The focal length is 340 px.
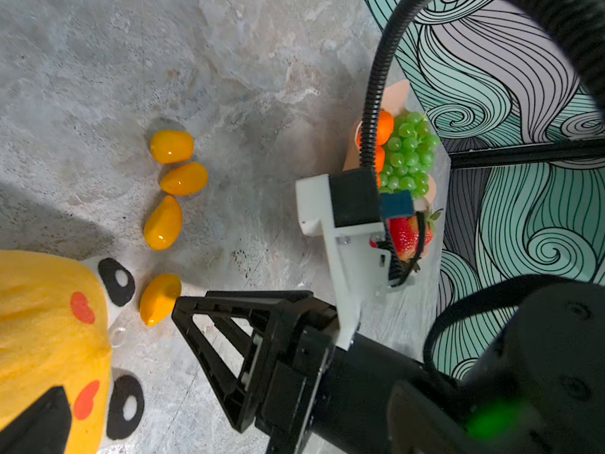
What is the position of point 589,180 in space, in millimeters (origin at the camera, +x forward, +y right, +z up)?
(848, 584, 96)

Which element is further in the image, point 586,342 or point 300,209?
point 300,209

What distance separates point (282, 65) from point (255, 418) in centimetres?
32.4

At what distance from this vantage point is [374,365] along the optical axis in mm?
187

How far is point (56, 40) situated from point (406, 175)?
0.45m

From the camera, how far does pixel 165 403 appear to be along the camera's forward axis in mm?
258

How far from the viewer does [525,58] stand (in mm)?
675

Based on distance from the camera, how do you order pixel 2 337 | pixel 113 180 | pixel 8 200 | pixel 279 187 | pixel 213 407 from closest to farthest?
pixel 2 337 → pixel 8 200 → pixel 113 180 → pixel 213 407 → pixel 279 187

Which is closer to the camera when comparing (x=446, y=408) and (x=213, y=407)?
(x=446, y=408)

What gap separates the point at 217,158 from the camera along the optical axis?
29.5 cm

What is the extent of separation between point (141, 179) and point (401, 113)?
0.41 metres

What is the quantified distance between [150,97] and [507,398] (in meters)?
0.26

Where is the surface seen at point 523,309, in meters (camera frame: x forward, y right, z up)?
(0.134, 0.072, -0.025)

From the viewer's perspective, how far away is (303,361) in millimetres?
163

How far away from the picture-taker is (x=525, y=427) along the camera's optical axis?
0.12 m

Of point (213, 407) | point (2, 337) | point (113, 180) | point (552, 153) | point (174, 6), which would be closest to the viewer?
point (2, 337)

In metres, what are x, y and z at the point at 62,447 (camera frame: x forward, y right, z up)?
(0.081, -0.064, -0.055)

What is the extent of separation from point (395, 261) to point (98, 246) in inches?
7.52

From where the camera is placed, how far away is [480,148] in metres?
0.95

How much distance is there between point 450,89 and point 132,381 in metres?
0.79

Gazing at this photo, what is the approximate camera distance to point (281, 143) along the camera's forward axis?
0.37 m

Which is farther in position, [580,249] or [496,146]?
[496,146]

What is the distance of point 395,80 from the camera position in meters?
0.63
